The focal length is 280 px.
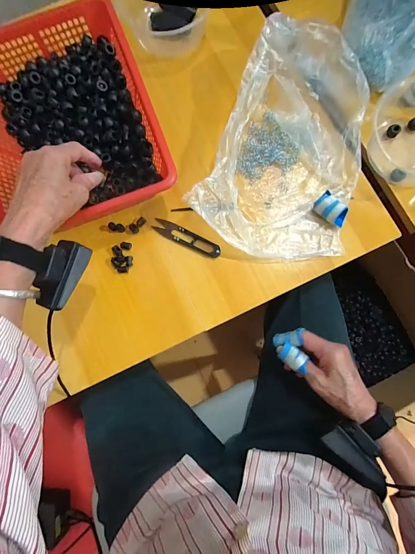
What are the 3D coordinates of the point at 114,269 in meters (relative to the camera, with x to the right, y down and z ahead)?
(-0.129, -0.011, 0.385)

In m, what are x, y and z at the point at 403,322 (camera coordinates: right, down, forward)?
(0.507, 0.118, 0.716)

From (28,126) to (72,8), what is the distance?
16.6 centimetres

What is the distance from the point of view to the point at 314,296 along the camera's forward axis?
0.44 m

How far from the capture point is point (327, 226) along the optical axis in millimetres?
380

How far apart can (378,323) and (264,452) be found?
57.2 cm

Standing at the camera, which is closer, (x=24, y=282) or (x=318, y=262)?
(x=24, y=282)

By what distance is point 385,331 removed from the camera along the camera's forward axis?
2.463 ft

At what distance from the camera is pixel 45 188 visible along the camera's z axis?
0.27 metres

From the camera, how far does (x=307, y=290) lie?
43.9cm

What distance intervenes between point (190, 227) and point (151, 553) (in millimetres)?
383

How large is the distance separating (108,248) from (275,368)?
0.30 metres

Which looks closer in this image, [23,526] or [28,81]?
[23,526]

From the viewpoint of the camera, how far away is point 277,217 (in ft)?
1.27

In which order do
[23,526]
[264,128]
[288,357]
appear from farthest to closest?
[264,128] > [288,357] > [23,526]

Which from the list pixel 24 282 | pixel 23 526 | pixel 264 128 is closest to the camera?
pixel 23 526

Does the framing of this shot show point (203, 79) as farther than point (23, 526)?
Yes

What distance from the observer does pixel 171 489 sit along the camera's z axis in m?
0.35

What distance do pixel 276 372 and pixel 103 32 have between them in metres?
0.55

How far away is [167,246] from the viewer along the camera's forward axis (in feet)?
1.26

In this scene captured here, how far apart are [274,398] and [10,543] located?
1.065 ft

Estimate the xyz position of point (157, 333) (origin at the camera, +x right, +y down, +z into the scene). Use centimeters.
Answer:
(-6.7, 7.6, 37.1)

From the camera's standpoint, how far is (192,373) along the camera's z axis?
835 millimetres
